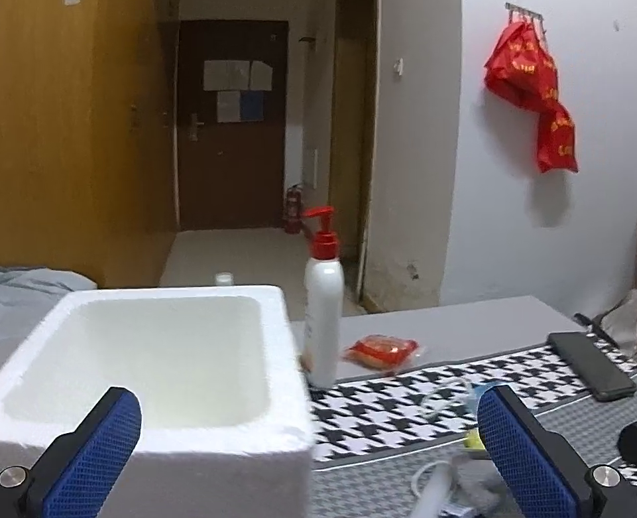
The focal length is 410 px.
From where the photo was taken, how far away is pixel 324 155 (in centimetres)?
308.5

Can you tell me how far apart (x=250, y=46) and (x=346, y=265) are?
88.49 inches

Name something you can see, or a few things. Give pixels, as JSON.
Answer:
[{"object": "white foam box", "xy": [166, 426]}]

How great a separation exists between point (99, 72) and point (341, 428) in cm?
140.5

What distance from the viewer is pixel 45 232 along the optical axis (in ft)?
4.021

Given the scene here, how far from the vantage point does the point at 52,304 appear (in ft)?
3.527

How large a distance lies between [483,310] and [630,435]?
1.776 ft

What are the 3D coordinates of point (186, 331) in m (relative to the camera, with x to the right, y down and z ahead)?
(-0.099, 0.054, 0.294)

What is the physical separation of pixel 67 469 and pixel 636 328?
2.469 meters

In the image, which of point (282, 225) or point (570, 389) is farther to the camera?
point (282, 225)

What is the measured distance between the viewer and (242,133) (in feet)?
12.091

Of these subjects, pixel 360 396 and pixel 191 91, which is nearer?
pixel 360 396

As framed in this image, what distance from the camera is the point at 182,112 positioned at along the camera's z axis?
11.435ft

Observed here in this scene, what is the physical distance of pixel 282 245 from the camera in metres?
3.467

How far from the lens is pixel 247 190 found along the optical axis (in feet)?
12.693

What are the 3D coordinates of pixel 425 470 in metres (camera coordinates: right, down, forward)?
(0.098, 0.191, 0.326)

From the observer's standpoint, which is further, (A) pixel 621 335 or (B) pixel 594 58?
(A) pixel 621 335

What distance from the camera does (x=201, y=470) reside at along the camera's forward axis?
0.476 ft
